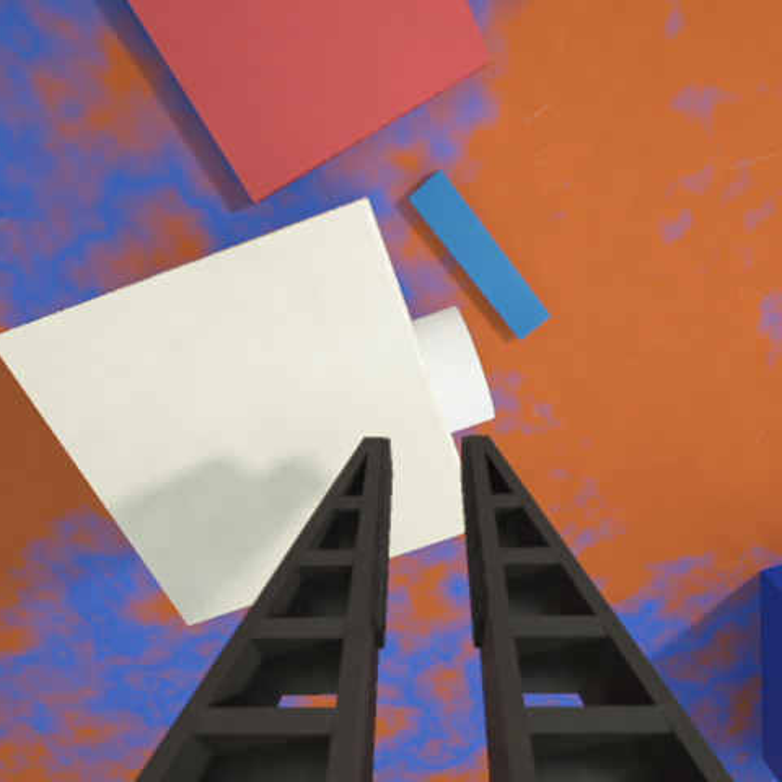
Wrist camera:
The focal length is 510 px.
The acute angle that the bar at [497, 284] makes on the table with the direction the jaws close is 51°.
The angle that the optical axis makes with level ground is 69°.
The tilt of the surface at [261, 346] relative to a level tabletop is 0°.
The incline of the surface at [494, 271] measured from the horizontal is 0°.
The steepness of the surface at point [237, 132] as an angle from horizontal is 0°.
